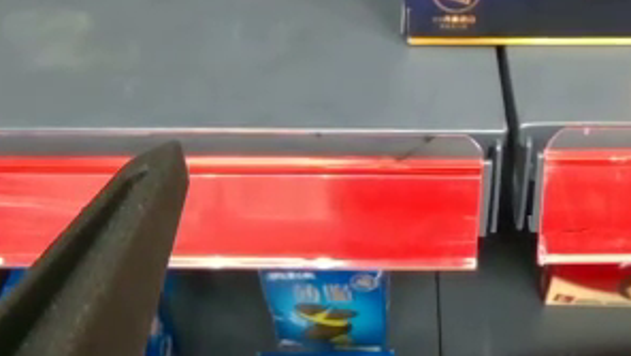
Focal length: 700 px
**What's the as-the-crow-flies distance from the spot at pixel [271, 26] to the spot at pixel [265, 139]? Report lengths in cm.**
about 5.9 cm

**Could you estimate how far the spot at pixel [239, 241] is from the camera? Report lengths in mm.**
about 245 mm

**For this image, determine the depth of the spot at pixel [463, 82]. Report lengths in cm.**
about 24.3 cm

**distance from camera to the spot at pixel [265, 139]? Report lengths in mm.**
about 235 mm

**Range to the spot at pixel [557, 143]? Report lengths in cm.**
about 21.9 cm

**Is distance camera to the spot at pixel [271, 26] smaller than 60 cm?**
yes

